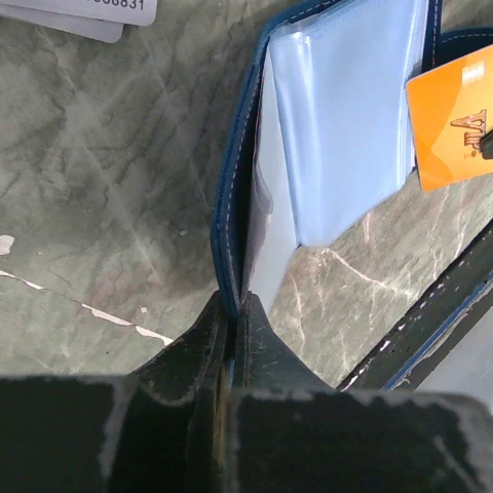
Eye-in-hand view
For the white card at [97, 30] and the orange-gold credit card at [465, 97] to be equally far from the camera by moving only the orange-gold credit card at [465, 97], should the orange-gold credit card at [465, 97] go toward the camera or away from the camera?
1. toward the camera
2. away from the camera
=> 1
In photo terms, if a rope tied to the white card at [97, 30] is pulled leftwards, does the white card at [97, 30] move toward the centre or away from the centre?
1. toward the centre
2. away from the centre
=> 2
Which side of the white card at [97, 30], right or left as the camera sees it, would you poke so that it slides farther from the orange-gold credit card at [465, 97]?
1. left
2. right
=> 2
Under the rule 'ignore the orange-gold credit card at [465, 97] unless it is the nearer of it and the white card at [97, 30] to the lens', is the orange-gold credit card at [465, 97] ignored?
1. yes
2. no
=> 1
Pushing it toward the image centre, which direction does the orange-gold credit card at [465, 97] go: right or left?
1. left
2. right
=> 1
